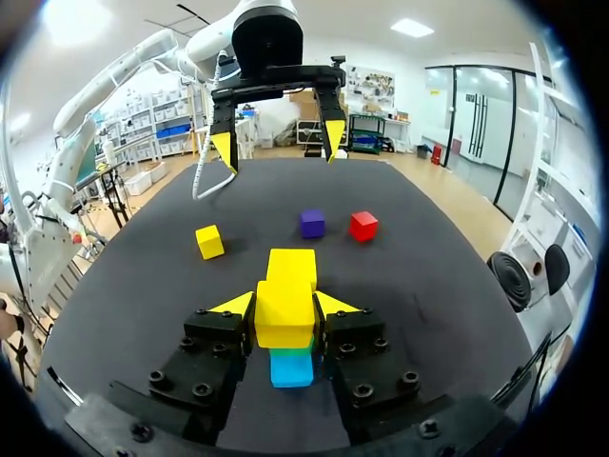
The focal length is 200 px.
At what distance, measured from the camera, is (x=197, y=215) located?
0.345 m

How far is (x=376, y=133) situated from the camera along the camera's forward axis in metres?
3.597

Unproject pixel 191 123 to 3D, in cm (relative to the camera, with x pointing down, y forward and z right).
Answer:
(-214.1, 362.9, -217.3)

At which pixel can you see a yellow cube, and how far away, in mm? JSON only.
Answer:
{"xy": [283, 326], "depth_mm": 85}

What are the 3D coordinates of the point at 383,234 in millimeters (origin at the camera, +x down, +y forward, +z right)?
(21, 291, 143)

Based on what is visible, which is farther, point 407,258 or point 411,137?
point 411,137

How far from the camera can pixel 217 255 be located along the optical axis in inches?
10.14

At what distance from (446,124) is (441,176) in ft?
4.895

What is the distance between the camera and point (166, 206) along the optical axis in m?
0.379

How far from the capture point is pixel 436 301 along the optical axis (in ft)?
0.587

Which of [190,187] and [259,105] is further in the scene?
[259,105]

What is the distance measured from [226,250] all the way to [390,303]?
21.8 cm

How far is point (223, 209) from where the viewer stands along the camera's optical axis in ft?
1.173

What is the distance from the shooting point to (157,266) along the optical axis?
23.4cm

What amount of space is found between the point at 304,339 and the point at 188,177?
550 mm

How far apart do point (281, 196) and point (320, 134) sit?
134.58 inches

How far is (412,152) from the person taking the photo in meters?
3.883

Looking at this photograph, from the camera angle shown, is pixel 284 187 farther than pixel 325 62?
No
